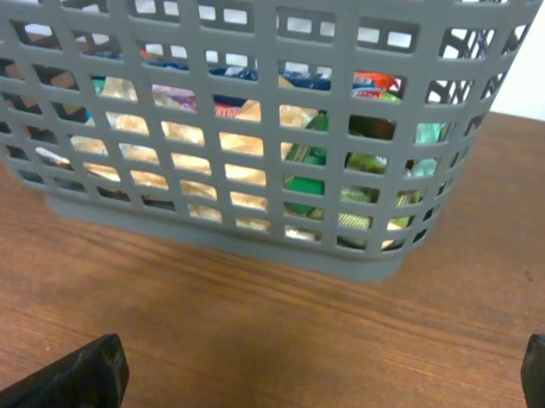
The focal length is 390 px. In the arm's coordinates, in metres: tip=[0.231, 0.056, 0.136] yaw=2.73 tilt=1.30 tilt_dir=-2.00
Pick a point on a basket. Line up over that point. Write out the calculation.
Basket: pixel (35, 49)
Where the gripper would land: below the picture
Error right in the picture: about -0.159 m
Error up in the picture: about 0.164 m
Picture right, in the arm's axes = (cos(yaw), sin(yaw)) = (cos(2.73), sin(2.73)) = (-0.916, 0.400)
Picture up, in the arm's axes = (-sin(yaw), cos(yaw)) = (-0.400, -0.916)
Move = error right * picture right + error up * picture up = -0.159 * (-0.916, 0.400) + 0.164 * (-0.400, -0.916) = (0.080, -0.214) m
Target = tip + move = (0.231, 0.056) + (0.080, -0.214) = (0.311, -0.158) m
Length of the move = sqrt(0.080^2 + (-0.214)^2) = 0.228 m
Lined up before moving (within 0.02 m)? 0.228 >= 0.02, so no
